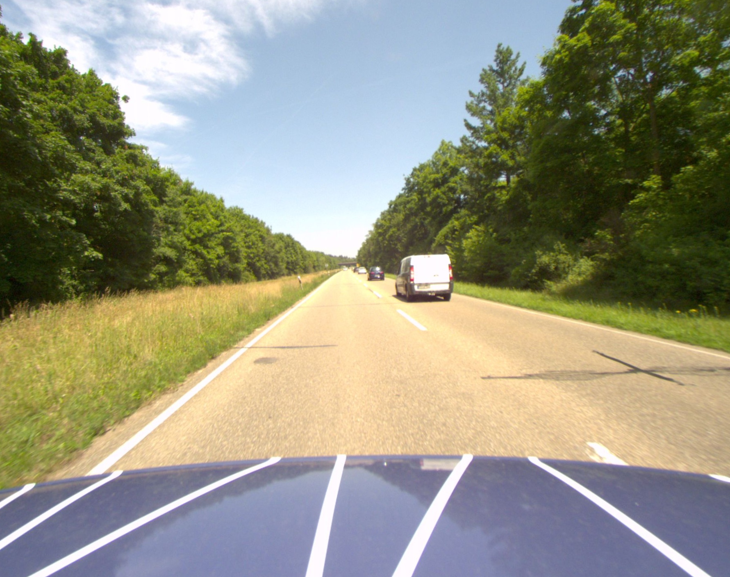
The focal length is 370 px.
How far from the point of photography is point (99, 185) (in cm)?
1891

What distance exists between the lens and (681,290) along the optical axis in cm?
1243

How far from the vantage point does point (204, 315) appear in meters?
11.1

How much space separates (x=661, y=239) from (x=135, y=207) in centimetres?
2805

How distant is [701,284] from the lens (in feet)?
37.4

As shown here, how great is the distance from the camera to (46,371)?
512 cm

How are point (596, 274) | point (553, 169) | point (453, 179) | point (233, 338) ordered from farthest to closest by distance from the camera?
point (453, 179), point (553, 169), point (596, 274), point (233, 338)

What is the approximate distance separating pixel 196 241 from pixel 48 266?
106 feet

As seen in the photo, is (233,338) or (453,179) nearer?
(233,338)

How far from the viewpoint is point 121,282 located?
80.5 feet

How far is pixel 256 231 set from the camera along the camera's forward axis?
73.7 metres

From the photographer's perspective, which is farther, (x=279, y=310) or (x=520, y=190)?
(x=520, y=190)

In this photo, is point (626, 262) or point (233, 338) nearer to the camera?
point (233, 338)

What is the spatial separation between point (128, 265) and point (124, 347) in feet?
78.6

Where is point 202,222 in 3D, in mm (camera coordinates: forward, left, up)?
(42111, 19234, 7751)

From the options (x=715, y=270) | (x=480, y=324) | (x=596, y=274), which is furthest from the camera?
(x=596, y=274)

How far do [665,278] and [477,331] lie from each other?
320 inches

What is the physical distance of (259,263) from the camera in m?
69.5

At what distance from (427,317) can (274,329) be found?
4615mm

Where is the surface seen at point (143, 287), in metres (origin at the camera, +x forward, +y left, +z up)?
(26.89, 16.66, 0.10)

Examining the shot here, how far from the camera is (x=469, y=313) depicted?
40.6 ft

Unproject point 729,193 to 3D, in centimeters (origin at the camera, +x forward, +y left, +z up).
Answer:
(1171, -1078, 285)

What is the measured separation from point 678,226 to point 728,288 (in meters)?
3.85
